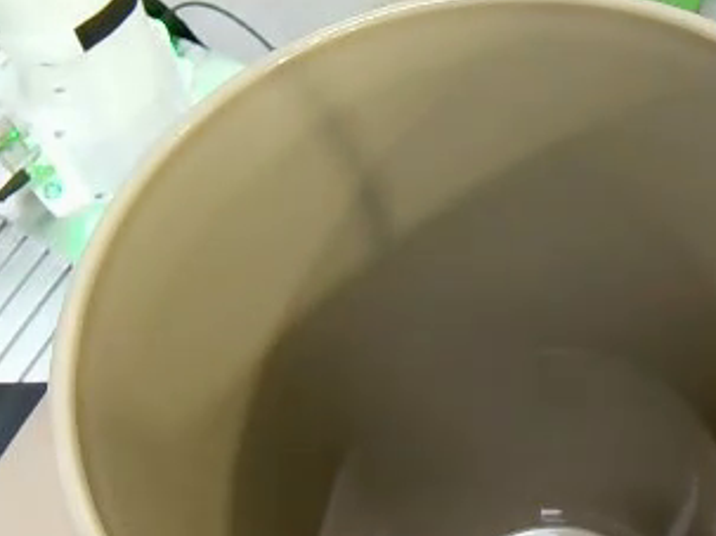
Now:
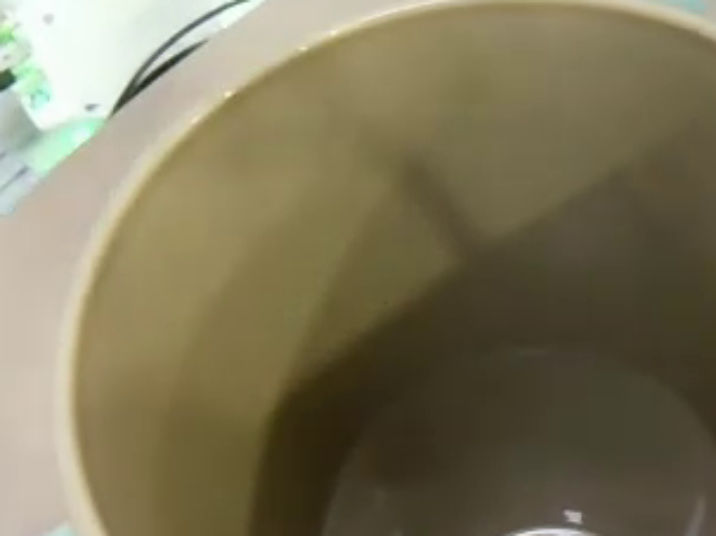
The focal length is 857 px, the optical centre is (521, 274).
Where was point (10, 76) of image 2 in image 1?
[25, 175]
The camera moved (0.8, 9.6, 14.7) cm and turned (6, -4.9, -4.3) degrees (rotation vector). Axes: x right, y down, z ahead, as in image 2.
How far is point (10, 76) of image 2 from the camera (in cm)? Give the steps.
Match in image 1: (25, 175)
Lens distortion: too large to triangulate
Depth by eye ≈ 51.4 cm
